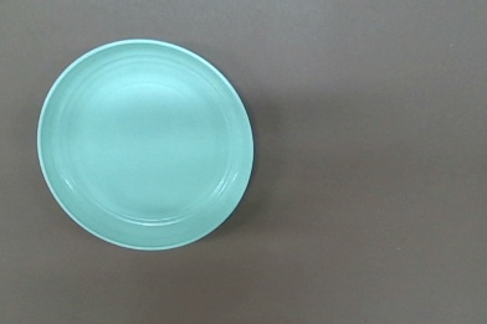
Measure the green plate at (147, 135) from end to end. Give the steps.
Physical size ≈ 19.7 cm
Opposite edges: (37, 144), (252, 144)
Size in pixels = 252 − 37 = 215 px
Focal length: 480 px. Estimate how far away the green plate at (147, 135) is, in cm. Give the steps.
Depth = focal length × physical size / size in pixels = 480 × 19.7 / 215 = 44.0 cm
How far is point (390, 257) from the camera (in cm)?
50.0
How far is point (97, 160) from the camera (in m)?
0.464
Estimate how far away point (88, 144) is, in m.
0.459
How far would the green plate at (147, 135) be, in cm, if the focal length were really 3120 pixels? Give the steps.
Depth = focal length × physical size / size in pixels = 3120 × 19.7 / 215 = 285.9 cm
